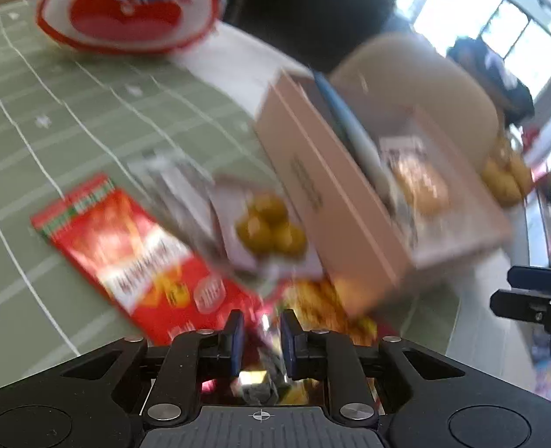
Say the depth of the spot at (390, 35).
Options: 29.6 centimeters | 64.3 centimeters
64.3 centimeters
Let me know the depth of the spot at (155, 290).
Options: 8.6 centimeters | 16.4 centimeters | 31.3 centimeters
16.4 centimeters
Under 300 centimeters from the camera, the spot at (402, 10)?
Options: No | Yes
Yes
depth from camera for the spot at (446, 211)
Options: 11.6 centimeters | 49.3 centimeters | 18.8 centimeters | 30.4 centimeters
30.4 centimeters
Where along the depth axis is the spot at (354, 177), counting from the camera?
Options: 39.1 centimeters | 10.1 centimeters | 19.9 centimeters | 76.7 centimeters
19.9 centimeters
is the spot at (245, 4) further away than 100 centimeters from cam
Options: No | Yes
Yes
